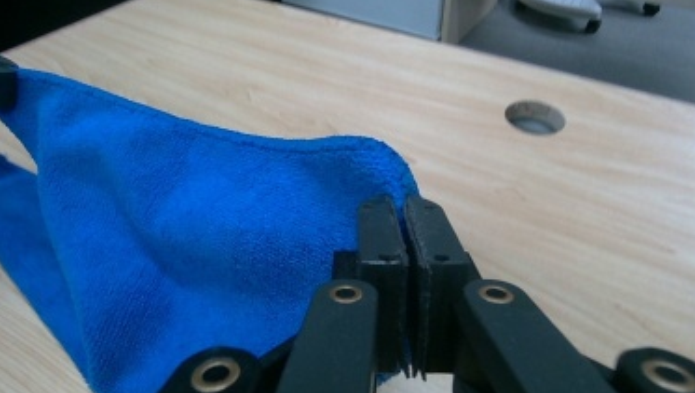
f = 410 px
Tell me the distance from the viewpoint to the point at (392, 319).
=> 7.7 cm
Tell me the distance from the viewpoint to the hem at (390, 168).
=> 12.1 cm
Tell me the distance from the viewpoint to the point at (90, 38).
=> 49.4 cm
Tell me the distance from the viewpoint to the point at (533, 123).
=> 33.9 cm
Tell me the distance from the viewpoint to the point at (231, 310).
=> 17.1 cm
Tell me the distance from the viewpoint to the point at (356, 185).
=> 12.8 cm
